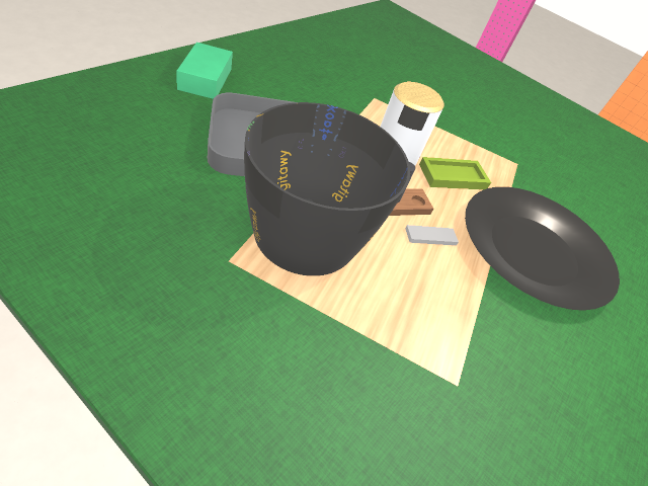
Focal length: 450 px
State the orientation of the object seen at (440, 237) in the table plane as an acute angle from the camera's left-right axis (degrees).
approx. 7°
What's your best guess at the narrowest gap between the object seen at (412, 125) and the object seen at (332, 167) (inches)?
approx. 5 inches
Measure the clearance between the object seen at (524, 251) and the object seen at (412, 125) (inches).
approx. 4 inches
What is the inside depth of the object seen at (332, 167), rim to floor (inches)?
approx. 5 inches
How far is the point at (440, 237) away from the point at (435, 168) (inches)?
approx. 6 inches
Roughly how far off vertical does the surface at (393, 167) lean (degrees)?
approx. 5°
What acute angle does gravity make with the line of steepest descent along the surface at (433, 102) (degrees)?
approx. 88°
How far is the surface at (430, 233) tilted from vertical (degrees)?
approx. 90°
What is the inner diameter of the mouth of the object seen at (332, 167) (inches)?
approx. 7 inches
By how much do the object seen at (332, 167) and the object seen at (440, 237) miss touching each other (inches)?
approx. 3 inches
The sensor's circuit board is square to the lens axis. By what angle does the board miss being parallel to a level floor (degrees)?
approx. 44°
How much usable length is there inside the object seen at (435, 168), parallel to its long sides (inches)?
approx. 3 inches
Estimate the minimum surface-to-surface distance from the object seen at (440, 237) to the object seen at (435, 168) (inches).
approx. 4 inches
